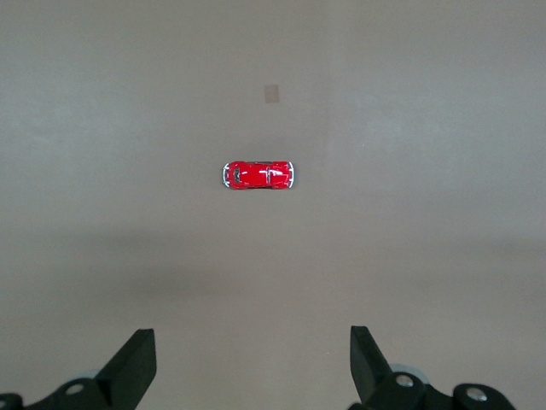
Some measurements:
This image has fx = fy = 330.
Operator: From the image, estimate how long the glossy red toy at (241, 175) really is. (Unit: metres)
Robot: Around 0.119 metres long.
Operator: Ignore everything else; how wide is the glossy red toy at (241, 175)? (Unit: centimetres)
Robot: 4.3 centimetres or so.
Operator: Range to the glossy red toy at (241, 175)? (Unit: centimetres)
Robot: The glossy red toy at (241, 175) sits about 54.1 centimetres away.
